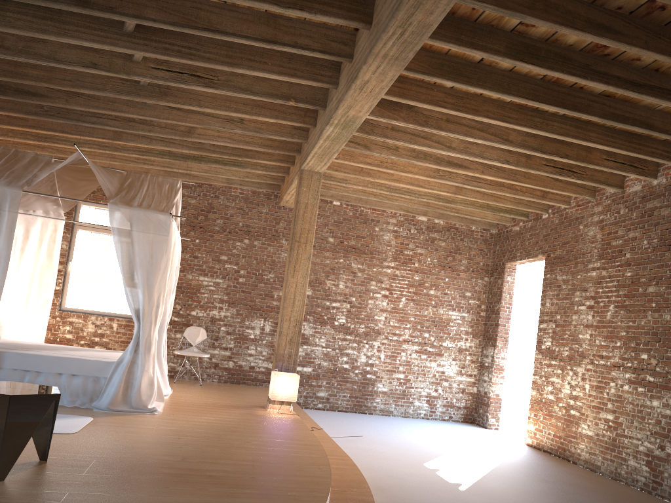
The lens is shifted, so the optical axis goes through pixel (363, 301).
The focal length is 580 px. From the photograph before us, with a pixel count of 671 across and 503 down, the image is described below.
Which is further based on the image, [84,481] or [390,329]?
[390,329]

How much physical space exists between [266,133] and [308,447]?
12.7 ft

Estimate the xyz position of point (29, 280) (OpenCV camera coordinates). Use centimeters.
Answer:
(-429, -27, 741)

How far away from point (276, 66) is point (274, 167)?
3.54 m

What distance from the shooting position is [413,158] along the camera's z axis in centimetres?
751

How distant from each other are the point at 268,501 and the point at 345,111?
11.6ft

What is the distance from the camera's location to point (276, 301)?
393 inches

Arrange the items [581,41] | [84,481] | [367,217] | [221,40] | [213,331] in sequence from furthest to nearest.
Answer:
[367,217]
[213,331]
[221,40]
[581,41]
[84,481]

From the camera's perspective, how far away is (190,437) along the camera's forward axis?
5.07 metres

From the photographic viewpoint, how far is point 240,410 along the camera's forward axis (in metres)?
6.97

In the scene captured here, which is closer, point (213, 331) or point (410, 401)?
point (213, 331)

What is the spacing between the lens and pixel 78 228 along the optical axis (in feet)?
30.4

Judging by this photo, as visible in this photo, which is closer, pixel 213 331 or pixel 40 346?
pixel 40 346

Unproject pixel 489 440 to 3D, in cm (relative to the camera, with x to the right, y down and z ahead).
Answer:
(196, 217, 902)

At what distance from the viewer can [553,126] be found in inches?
238

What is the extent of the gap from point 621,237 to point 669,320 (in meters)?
1.44

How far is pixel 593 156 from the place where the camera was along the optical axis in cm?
684

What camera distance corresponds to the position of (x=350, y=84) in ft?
15.9

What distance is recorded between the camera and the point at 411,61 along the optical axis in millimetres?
5027

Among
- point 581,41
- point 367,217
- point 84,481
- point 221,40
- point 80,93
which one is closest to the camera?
point 84,481

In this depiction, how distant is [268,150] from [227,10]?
3.05m

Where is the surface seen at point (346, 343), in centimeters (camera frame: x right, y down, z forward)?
(-30, 75, 1027)

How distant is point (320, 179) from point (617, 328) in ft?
14.1
